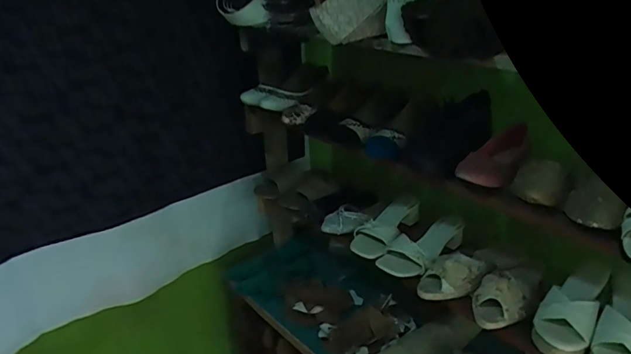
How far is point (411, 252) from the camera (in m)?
0.90
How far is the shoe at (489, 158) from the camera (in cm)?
78.9
